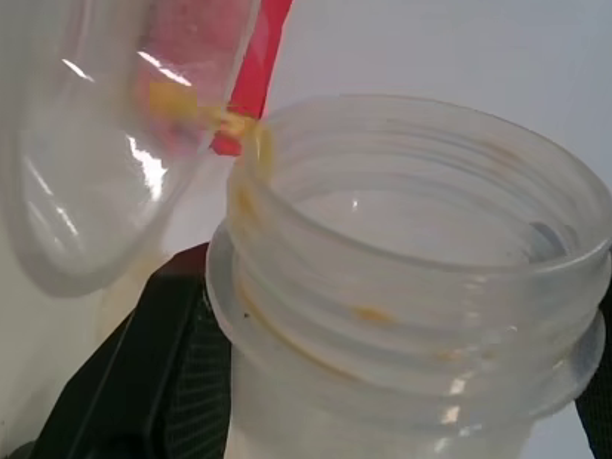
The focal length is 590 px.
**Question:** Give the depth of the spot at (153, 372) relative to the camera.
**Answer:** 64mm

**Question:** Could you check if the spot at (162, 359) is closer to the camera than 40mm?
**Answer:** no

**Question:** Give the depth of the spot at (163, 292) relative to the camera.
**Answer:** 73mm

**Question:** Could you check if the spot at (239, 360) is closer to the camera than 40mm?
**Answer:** no

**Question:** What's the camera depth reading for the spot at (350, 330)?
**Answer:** 67mm

